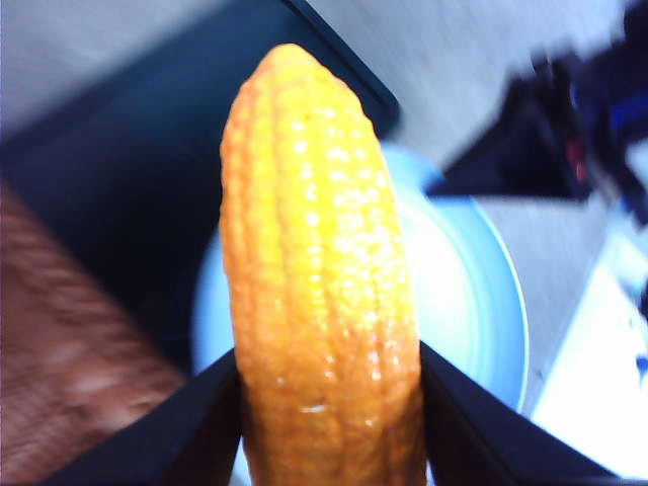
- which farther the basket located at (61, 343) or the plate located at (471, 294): plate
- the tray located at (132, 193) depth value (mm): 283
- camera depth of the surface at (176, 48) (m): 0.322
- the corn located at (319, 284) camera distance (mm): 88
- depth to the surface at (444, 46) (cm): 43.5
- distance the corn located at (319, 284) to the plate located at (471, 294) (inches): 8.5
